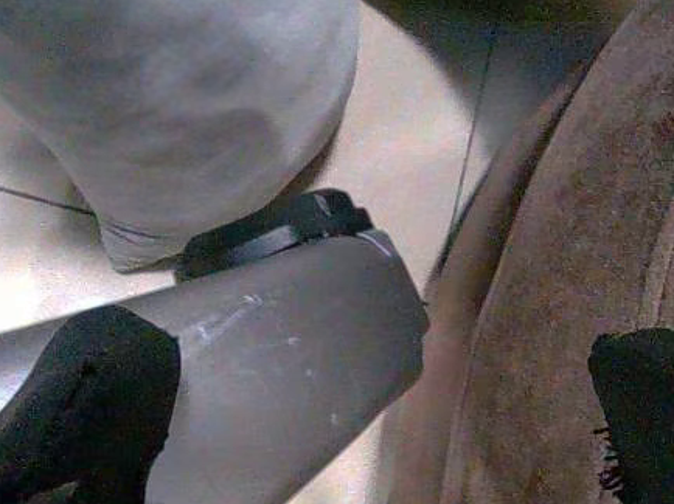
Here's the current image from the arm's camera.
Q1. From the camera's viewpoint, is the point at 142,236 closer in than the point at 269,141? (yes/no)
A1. No

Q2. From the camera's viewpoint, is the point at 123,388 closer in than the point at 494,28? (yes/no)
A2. Yes

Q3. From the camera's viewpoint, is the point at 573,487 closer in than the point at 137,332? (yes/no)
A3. No

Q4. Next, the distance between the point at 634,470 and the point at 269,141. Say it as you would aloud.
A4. Thirty-two centimetres

